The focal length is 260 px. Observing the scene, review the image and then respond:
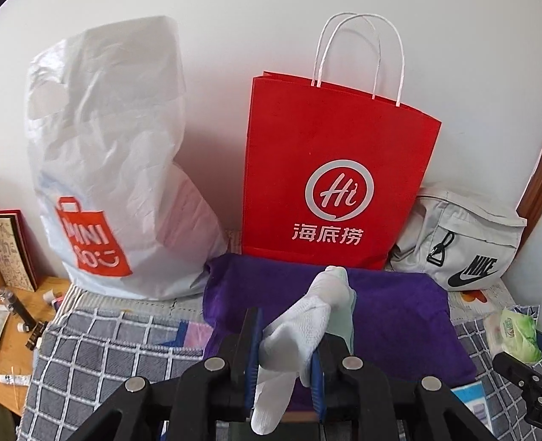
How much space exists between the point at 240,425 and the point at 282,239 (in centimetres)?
23.7

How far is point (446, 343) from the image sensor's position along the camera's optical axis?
0.286 meters

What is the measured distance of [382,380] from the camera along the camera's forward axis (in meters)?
0.060

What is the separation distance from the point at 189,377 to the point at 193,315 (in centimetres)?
27.3

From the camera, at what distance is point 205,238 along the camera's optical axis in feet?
1.031

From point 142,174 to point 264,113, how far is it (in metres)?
0.134

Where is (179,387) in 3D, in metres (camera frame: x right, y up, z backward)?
(-0.026, -0.045, -0.058)

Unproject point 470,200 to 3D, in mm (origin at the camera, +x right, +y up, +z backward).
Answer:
(337, 44, -348)

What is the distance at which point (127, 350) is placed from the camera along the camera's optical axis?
25.4 centimetres

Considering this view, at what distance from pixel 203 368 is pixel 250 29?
0.381 m

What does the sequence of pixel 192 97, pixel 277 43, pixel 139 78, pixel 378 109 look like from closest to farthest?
pixel 139 78 → pixel 378 109 → pixel 277 43 → pixel 192 97

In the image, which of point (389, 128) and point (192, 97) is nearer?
point (389, 128)

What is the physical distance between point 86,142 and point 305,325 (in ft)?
0.687

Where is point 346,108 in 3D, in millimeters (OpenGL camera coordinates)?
(78, 119, -249)

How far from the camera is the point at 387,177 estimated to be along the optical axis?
0.295 meters

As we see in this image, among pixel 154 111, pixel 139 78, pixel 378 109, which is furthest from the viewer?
pixel 378 109

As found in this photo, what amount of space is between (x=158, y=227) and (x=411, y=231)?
370 mm

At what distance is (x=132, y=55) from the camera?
5.65 inches

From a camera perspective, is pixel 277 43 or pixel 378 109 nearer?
pixel 378 109

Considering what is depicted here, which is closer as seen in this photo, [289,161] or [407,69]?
[289,161]

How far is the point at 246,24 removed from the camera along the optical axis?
285mm

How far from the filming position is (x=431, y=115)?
0.365m

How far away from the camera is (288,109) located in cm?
25.1
